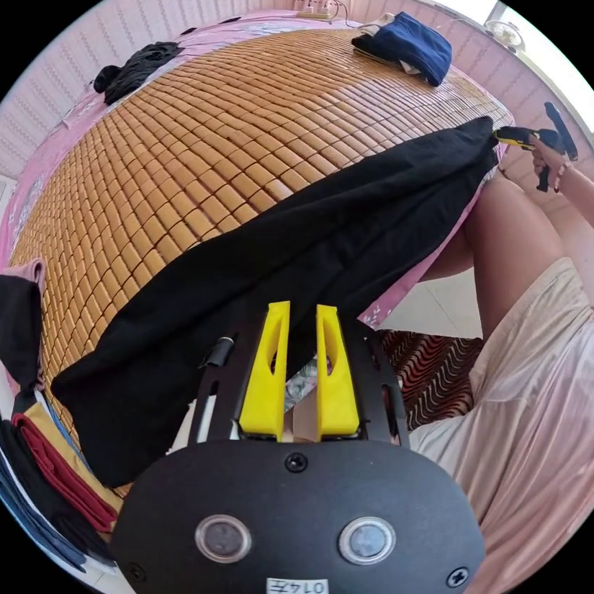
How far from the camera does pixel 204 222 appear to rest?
239mm

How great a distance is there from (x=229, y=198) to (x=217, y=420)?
262mm

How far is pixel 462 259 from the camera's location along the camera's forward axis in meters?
0.407

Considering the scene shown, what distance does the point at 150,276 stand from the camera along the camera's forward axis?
0.228 metres

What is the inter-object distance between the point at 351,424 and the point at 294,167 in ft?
0.979

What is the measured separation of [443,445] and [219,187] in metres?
0.443

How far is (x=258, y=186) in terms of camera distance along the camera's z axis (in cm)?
24.8

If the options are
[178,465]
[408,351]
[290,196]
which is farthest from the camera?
[408,351]

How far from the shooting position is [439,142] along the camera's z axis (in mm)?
259

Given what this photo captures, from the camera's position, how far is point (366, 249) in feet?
0.747

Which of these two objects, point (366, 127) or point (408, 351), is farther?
point (408, 351)

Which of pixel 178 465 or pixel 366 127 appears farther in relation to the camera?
pixel 366 127

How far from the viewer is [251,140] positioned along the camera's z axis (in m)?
0.261

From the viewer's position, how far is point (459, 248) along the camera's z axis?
15.33 inches

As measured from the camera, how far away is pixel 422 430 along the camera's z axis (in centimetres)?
20.5

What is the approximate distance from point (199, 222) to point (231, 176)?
0.081 metres

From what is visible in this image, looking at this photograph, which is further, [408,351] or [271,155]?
[408,351]

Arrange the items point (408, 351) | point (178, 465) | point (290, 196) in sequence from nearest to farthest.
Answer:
point (178, 465)
point (290, 196)
point (408, 351)

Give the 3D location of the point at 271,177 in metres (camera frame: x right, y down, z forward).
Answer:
(-0.036, -0.163, 0.250)

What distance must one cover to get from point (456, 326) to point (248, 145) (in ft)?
3.544

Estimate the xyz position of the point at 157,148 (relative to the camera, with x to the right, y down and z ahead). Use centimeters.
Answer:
(-26.2, -27.6, 26.4)

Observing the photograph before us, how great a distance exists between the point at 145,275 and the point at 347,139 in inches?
14.31

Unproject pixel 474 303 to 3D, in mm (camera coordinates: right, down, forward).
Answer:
(948, 27, 826)
